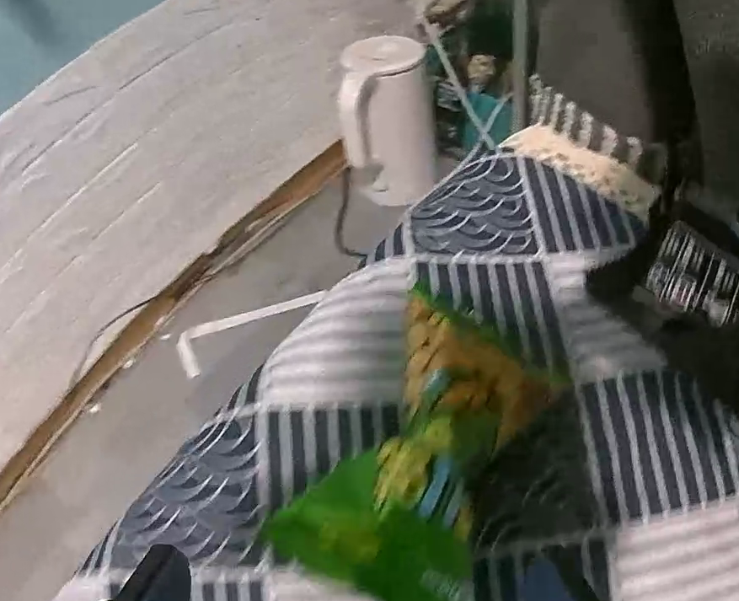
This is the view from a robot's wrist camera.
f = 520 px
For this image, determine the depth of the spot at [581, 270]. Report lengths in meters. 0.261 m
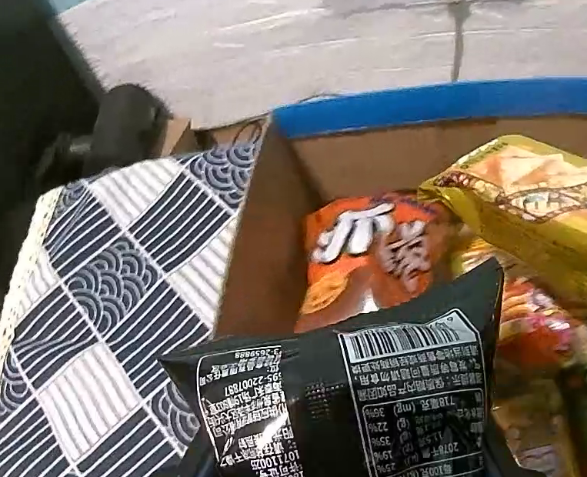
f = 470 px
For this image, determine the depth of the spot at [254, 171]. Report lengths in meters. 0.236 m
